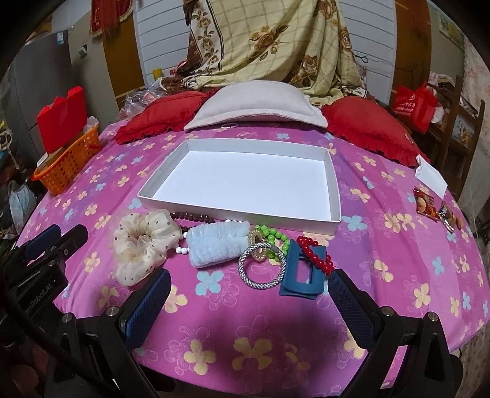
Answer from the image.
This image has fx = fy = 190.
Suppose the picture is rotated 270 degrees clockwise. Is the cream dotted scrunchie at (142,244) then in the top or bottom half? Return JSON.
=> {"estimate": "bottom"}
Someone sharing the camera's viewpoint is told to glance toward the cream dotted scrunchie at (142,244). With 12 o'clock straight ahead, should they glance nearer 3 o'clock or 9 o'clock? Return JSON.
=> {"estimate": "9 o'clock"}
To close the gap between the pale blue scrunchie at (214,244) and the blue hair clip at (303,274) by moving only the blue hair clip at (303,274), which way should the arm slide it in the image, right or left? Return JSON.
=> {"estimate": "left"}
